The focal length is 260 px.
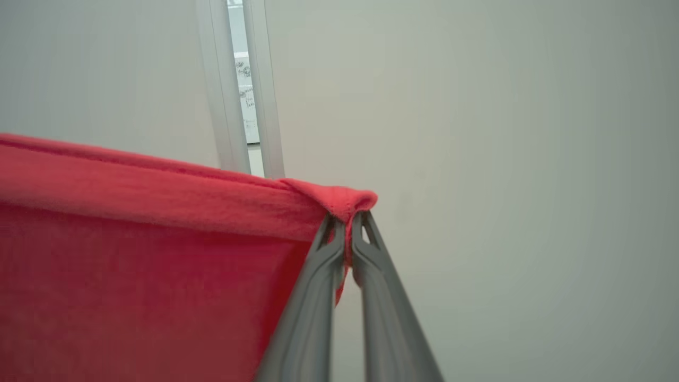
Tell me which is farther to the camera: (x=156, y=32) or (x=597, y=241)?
(x=597, y=241)

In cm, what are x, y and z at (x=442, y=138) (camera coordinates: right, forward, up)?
(15.4, 38.7, 7.5)

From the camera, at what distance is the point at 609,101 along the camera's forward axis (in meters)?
0.389

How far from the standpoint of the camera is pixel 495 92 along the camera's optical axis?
38.2 centimetres

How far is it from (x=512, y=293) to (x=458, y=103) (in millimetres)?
319

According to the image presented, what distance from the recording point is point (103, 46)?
1.134ft

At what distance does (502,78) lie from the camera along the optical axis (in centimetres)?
38.0

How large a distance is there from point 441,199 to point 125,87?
1.578 ft

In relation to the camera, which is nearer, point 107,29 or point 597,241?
point 107,29

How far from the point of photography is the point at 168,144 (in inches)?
14.35

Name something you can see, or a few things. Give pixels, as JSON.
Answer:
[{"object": "garment", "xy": [133, 254]}]

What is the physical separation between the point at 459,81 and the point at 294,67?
23.9 cm

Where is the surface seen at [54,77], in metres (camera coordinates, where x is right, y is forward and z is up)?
(-0.400, 0.344, 0.158)

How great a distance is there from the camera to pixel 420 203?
0.396 m

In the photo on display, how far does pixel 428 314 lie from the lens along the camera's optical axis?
1.365ft

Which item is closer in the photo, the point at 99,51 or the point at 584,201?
the point at 99,51

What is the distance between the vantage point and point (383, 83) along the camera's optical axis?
1.224 feet

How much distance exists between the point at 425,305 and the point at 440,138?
0.860 feet
